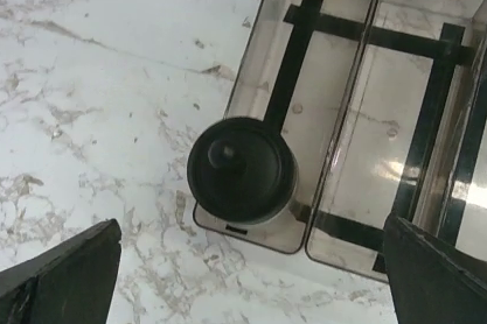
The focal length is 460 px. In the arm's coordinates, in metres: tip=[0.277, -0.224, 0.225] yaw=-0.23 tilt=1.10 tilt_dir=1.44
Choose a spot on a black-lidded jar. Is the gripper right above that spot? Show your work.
Black-lidded jar: pixel (242, 168)
Where the gripper would land: (303, 253)
Error right in the picture ≈ -0.023 m
Error up in the picture ≈ 0.042 m
Picture right, in the arm's axes = (cos(yaw), sin(yaw)) = (cos(-0.23), sin(-0.23)) = (0.974, -0.228)
Picture up, in the arm's axes = (-sin(yaw), cos(yaw)) = (0.228, 0.974)
Move = error right × picture right + error up × picture up = -0.023 × (0.974, -0.228) + 0.042 × (0.228, 0.974) = (-0.013, 0.046) m
Target = tip + move = (0.277, -0.224) + (-0.013, 0.046) = (0.264, -0.178) m
Length of the move = √((-0.013)² + 0.046²) = 0.048 m
Lined up (within 0.02 m)? 0.048 ≥ 0.02, so no
